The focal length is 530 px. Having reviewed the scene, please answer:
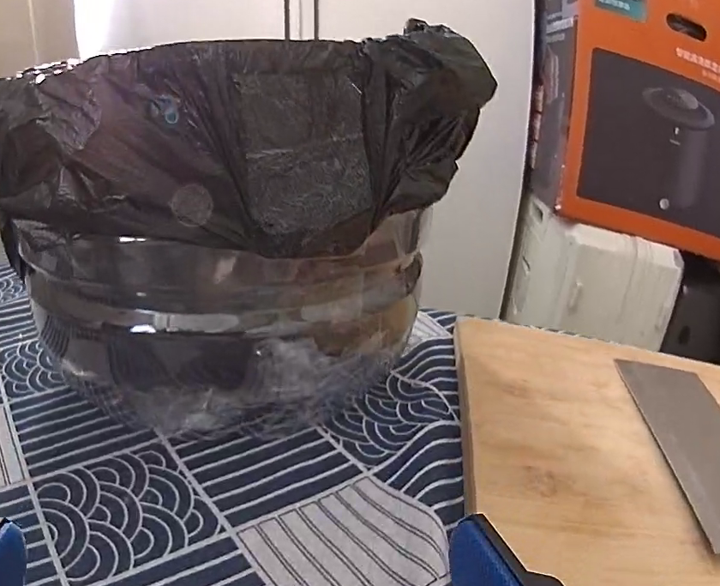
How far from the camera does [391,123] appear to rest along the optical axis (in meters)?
0.195

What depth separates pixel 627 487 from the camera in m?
0.228

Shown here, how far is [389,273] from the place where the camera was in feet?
0.799

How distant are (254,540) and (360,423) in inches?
3.93

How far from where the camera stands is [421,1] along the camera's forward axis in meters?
0.990

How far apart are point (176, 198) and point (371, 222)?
7.7 centimetres

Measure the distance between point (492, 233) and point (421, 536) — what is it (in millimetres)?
1048

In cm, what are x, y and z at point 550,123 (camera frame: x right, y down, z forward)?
(38.8, -33.6, 95.9)

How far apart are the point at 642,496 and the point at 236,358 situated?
0.210 meters

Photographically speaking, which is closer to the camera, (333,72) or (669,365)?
(333,72)

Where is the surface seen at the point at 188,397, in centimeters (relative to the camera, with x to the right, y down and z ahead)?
(-7.9, 4.8, 23.0)

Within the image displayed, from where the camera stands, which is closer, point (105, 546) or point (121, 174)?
point (121, 174)

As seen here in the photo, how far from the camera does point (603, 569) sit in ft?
0.597

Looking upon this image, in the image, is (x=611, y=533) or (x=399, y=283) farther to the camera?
(x=399, y=283)

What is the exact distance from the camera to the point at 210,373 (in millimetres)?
222

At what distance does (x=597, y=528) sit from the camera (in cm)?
20.3

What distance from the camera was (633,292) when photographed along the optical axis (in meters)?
0.890

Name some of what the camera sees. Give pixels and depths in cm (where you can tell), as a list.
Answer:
- wooden cutting board (576, 456): 24.8 cm
- bin (225, 353): 21.6 cm
- orange box (662, 113)
